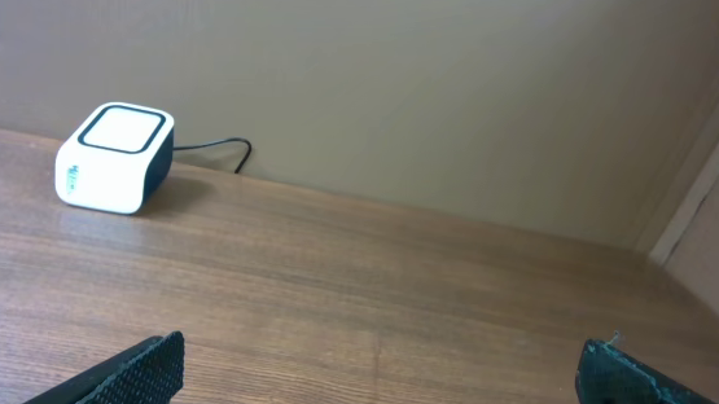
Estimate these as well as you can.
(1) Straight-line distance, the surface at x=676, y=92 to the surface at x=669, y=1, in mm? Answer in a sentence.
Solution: Measured in 3D, the distance from the surface at x=676, y=92 to the surface at x=669, y=1 is 126 mm.
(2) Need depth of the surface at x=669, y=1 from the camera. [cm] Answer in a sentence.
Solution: The surface at x=669, y=1 has a depth from the camera of 53.4 cm.
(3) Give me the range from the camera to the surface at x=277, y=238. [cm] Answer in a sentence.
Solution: The distance between the lens and the surface at x=277, y=238 is 49.2 cm.
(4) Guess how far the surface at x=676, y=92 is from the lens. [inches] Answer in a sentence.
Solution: Relative to the camera, the surface at x=676, y=92 sits at a depth of 22.9 in.
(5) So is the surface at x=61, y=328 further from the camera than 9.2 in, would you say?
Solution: yes
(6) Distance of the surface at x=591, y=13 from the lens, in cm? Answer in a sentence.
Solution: The surface at x=591, y=13 sits 54.0 cm from the camera.
